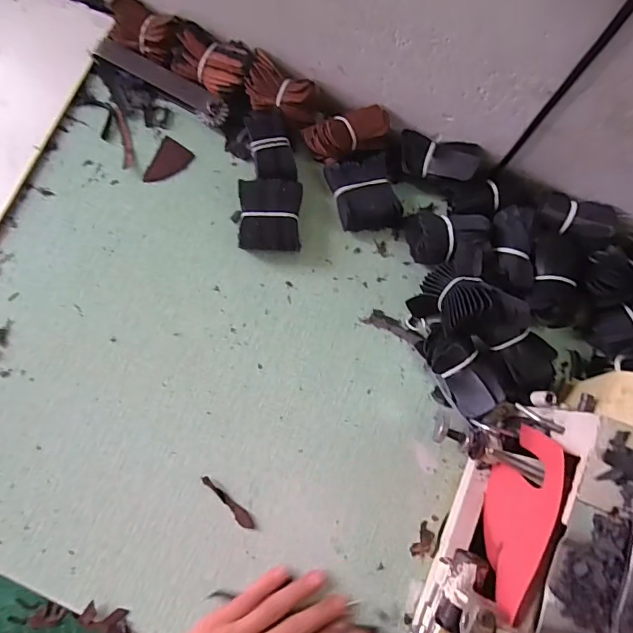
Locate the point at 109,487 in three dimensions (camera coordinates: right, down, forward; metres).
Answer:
(-0.191, 0.158, 0.423)

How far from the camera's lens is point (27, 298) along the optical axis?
448mm

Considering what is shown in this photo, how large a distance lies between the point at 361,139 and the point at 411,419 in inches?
10.97

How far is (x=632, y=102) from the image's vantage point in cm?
32.5

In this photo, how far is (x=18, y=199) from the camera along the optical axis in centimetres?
45.9

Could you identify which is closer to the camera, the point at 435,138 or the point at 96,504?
the point at 96,504

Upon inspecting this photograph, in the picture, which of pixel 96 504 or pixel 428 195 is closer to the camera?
pixel 96 504

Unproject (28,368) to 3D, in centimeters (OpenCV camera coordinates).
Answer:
(-27.6, 5.0, 43.8)

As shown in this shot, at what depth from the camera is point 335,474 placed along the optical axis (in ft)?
1.428

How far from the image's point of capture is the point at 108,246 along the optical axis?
0.458 m

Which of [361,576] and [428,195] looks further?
[428,195]

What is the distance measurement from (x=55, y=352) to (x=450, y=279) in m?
0.382

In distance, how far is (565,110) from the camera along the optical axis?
0.358 metres

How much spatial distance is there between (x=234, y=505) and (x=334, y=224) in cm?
28.9

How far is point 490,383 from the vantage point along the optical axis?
41.1 centimetres

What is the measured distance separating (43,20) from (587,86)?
52.8 centimetres

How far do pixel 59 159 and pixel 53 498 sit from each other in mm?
332

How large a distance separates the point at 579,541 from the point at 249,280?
1.118 feet

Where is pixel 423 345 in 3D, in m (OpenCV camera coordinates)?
(0.103, 0.028, 0.440)

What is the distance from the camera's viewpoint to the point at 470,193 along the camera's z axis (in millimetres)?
452

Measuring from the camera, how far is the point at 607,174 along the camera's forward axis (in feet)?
1.362
